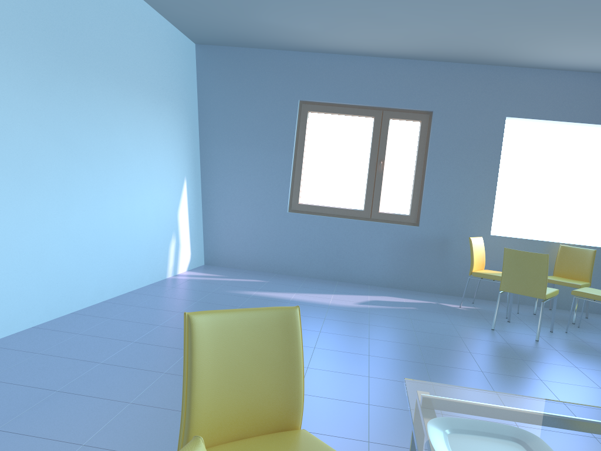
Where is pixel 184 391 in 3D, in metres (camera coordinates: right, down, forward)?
(-0.28, 0.40, 1.26)

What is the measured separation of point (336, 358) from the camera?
3.22 m

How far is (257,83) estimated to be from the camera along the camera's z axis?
19.2 ft

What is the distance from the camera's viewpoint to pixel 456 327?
430 cm

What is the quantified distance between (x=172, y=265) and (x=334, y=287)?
169cm

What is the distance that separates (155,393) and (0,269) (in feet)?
4.00

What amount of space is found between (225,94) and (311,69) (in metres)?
1.01

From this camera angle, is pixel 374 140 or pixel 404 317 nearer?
pixel 404 317

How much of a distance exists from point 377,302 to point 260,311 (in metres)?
3.68

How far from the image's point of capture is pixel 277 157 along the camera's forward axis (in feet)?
19.3

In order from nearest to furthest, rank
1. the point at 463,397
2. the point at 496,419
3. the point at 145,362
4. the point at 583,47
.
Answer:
the point at 496,419, the point at 463,397, the point at 145,362, the point at 583,47

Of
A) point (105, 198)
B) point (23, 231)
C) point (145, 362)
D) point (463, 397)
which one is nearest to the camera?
point (463, 397)

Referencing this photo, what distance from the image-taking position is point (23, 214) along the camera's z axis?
303cm

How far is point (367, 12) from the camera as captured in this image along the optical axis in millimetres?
4279

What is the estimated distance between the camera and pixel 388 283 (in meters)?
5.80

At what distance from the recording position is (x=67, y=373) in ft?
8.41

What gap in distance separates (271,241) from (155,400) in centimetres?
364

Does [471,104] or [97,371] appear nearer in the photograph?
[97,371]

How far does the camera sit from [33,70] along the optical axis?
3035 mm

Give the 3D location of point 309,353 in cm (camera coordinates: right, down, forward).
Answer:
(6, 80, 325)

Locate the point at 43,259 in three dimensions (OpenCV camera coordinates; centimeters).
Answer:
(-160, 21, 324)

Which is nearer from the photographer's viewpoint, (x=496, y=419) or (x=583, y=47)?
(x=496, y=419)

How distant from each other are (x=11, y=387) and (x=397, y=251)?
4188 millimetres
